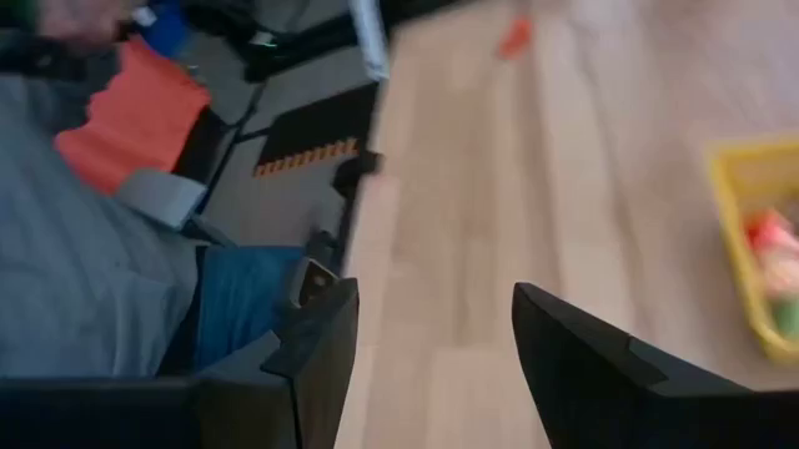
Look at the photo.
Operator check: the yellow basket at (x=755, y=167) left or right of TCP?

Right

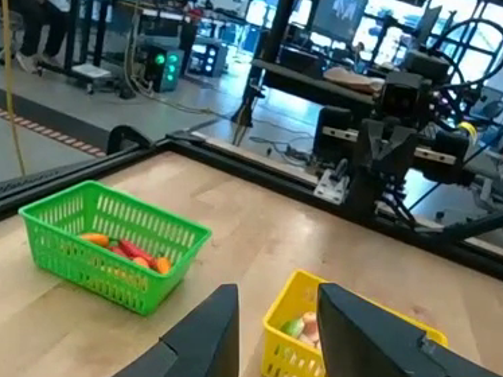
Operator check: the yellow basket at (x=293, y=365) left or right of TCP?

Right

